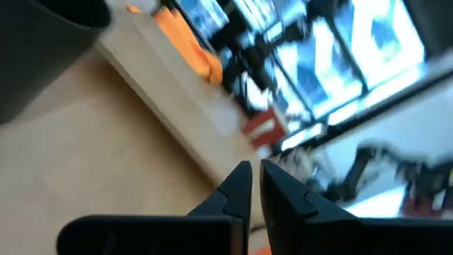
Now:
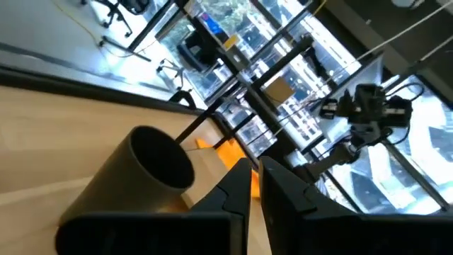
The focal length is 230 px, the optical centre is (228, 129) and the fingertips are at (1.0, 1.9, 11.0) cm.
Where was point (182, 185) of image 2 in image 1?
[93, 24]
